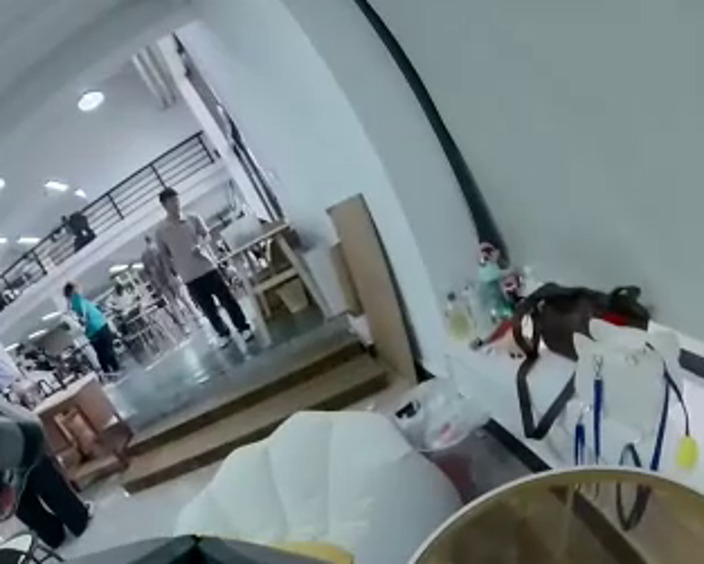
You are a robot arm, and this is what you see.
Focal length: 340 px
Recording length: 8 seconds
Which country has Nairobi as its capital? Kenya
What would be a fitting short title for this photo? Tilted view of a busy workspace
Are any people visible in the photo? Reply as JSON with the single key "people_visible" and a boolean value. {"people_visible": true}
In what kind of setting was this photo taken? It was taken indoors in a large, bright room with a railed upper level.
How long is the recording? The recording is 8 seconds long.
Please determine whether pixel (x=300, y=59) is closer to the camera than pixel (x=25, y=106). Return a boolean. true
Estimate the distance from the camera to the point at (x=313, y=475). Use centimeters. roughly 92 cm
